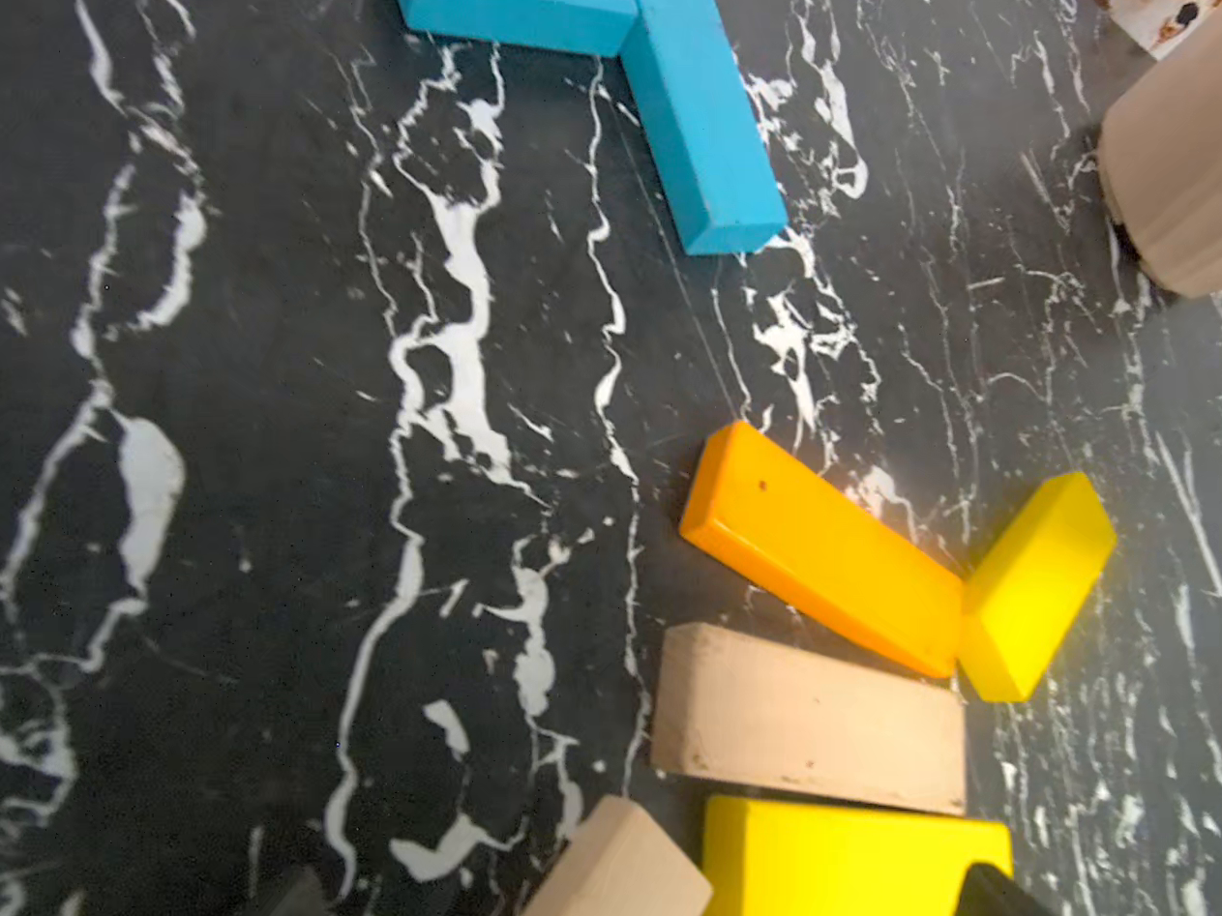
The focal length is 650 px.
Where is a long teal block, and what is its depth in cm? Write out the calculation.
Position in the image: (677, 52)
Opposite edges: (643, 124), (745, 91)
Apparent span = √((745 - 643)² + (124 - 91)²) = 107 px
Physical span ≈ 3.0 cm
Depth = focal length · physical span / apparent span = 650 · 3.0 / 107 = 18.2 cm
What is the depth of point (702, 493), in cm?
15.6
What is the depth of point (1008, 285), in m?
0.260
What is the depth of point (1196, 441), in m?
0.322
